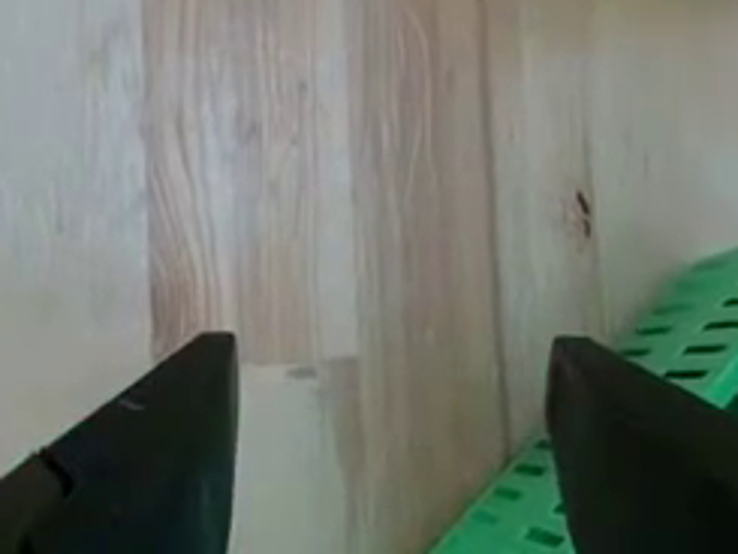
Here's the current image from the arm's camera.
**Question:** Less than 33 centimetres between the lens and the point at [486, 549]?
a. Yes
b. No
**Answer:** a.

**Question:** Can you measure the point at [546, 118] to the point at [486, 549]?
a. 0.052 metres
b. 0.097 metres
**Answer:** b.

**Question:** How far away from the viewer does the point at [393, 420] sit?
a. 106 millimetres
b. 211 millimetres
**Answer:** b.

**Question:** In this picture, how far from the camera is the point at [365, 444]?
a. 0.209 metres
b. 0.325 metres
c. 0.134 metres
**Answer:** a.

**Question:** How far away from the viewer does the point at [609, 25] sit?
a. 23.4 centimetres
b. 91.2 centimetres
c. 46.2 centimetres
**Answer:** a.

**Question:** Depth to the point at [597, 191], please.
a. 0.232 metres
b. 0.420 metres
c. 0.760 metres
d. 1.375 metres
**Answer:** a.

